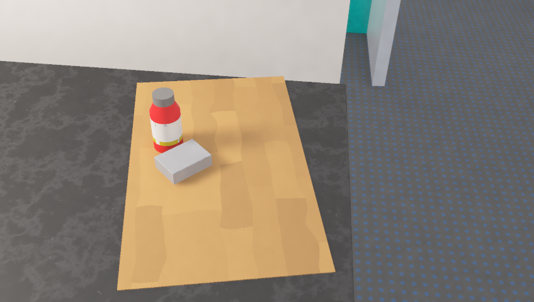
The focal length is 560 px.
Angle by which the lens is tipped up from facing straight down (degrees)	50
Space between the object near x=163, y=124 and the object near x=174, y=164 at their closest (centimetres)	1.0
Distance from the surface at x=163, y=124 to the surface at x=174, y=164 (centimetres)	6.0
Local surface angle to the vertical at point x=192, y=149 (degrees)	90
